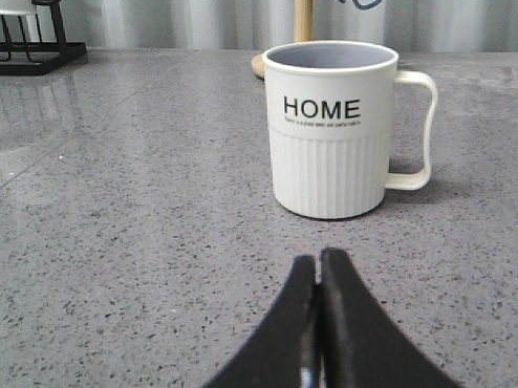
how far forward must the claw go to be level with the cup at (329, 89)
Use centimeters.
16.8 centimeters.
